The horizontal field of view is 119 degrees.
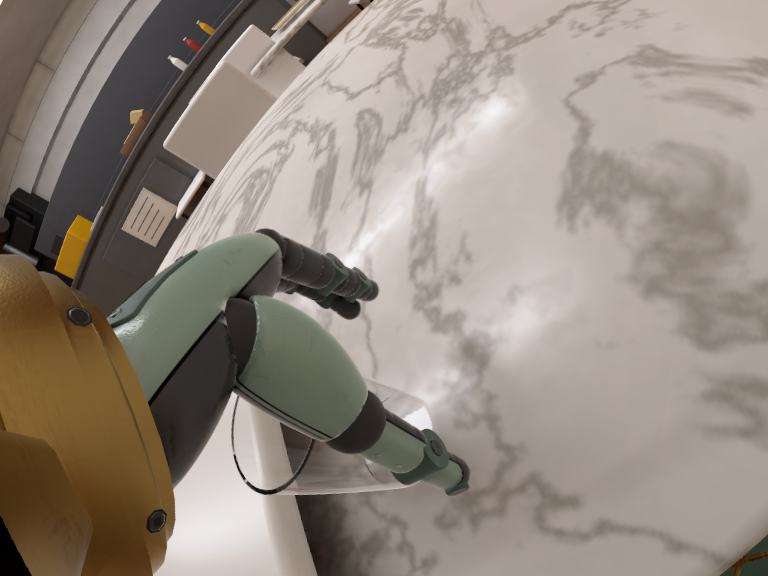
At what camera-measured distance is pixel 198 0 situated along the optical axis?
249.6cm

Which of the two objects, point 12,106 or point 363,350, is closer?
point 363,350

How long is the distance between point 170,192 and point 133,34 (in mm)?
2631

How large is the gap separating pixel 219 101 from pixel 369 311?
1.251 m

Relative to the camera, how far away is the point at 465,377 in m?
0.193

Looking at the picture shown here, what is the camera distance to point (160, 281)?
6.9 cm

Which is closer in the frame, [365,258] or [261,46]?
[365,258]

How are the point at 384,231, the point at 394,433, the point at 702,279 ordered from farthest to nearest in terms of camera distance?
the point at 384,231, the point at 702,279, the point at 394,433

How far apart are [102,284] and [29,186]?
258.5 centimetres

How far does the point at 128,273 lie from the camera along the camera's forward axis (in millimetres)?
3224

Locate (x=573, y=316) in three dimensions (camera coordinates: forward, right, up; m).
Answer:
(0.166, 0.093, -0.014)

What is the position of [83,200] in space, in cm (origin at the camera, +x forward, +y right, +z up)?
(318.4, -344.4, 100.3)

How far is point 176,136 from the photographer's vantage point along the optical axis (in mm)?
1140

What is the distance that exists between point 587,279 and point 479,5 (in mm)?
397

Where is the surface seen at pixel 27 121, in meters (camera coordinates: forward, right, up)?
(2.945, -4.784, 2.234)

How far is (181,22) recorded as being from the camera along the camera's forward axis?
2.570 m

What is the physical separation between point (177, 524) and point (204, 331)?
26.5cm

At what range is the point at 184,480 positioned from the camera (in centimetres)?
23.6

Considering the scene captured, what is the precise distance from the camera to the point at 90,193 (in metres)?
3.183

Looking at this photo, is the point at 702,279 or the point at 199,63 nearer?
the point at 702,279

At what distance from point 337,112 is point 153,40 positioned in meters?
3.734

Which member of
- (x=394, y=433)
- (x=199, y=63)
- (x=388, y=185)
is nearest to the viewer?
(x=394, y=433)

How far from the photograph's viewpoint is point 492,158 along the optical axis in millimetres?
244
